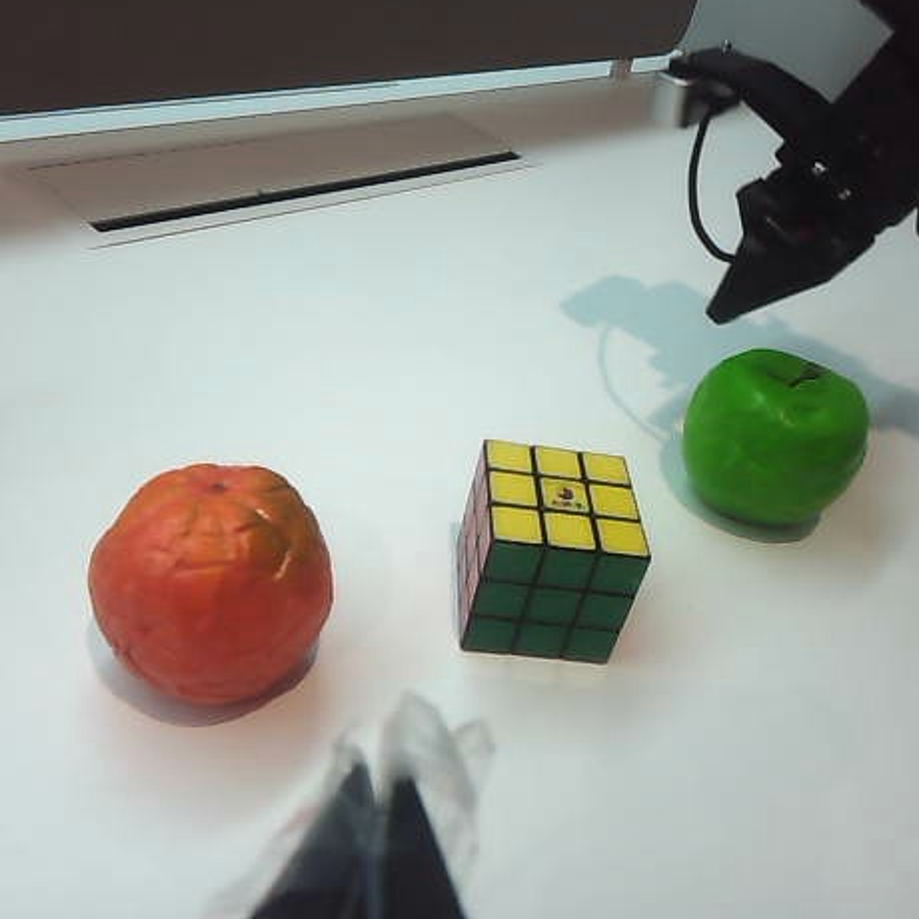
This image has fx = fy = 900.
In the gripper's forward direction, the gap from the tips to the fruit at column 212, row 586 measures 5.6 inches.
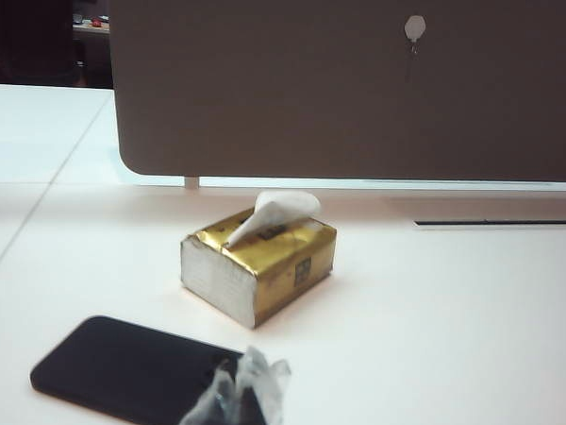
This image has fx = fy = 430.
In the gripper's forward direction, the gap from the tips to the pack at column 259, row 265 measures 9.7 inches.
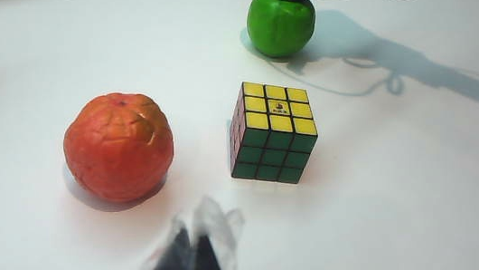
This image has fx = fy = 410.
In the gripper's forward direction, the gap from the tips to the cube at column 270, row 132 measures 7.4 inches.
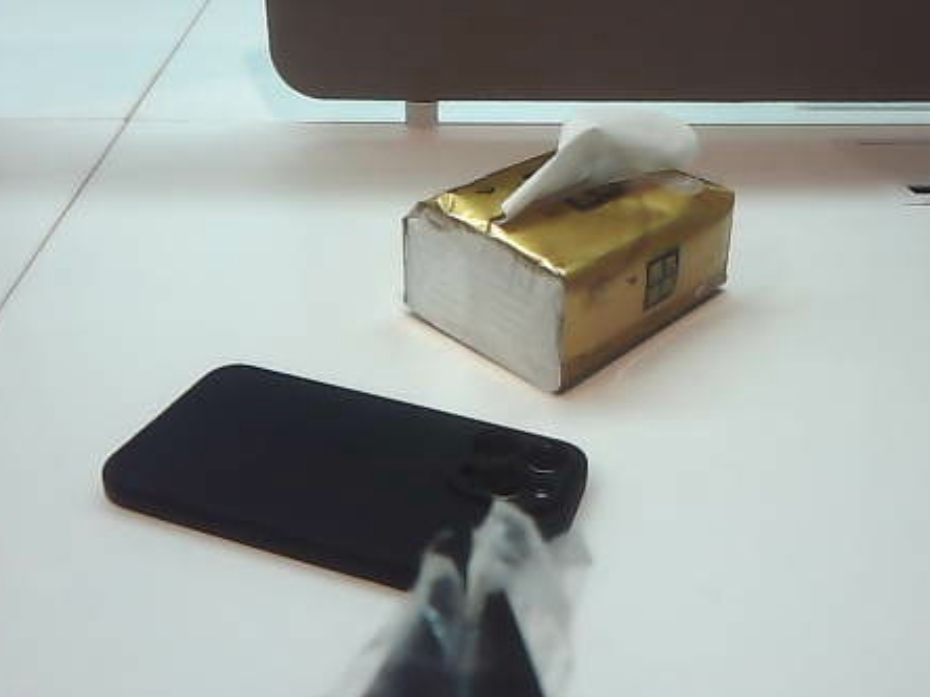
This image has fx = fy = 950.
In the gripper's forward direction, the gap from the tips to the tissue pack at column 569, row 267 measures 10.6 inches.
